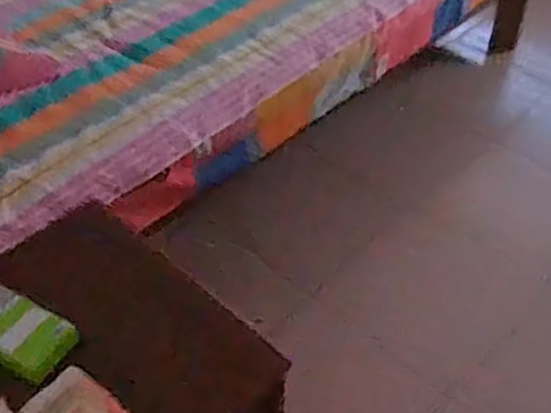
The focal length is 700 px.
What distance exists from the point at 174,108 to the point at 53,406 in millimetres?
665

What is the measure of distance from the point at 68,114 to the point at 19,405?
60.4 centimetres

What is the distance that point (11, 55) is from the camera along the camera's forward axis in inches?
57.83

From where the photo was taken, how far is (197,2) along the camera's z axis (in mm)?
1729

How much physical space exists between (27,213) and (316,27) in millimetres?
793

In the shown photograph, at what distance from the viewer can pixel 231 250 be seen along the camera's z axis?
200.3cm

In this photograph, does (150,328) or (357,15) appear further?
(357,15)

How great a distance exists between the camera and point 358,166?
92.07 inches

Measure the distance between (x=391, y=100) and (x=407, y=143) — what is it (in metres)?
0.163

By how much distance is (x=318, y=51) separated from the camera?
156.2 cm

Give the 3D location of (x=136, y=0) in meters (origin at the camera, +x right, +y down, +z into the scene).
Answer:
(-0.346, -0.515, 1.739)

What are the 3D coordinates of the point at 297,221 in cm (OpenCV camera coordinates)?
(6.5, 4.6, 213.3)

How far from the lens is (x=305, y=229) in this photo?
2119 mm

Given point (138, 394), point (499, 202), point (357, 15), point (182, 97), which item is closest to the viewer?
point (138, 394)

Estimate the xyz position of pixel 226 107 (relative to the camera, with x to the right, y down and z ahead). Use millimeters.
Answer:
(-99, -202, 1421)

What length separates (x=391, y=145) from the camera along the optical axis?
8.046 feet

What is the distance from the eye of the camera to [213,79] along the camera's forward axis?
146.8cm

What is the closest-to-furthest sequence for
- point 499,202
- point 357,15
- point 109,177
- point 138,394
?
point 138,394
point 109,177
point 357,15
point 499,202

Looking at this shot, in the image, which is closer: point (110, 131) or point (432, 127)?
point (110, 131)

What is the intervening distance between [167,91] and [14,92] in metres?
0.304

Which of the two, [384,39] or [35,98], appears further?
[384,39]

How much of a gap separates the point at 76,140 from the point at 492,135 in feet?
5.264

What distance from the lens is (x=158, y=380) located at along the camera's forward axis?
3.817 ft
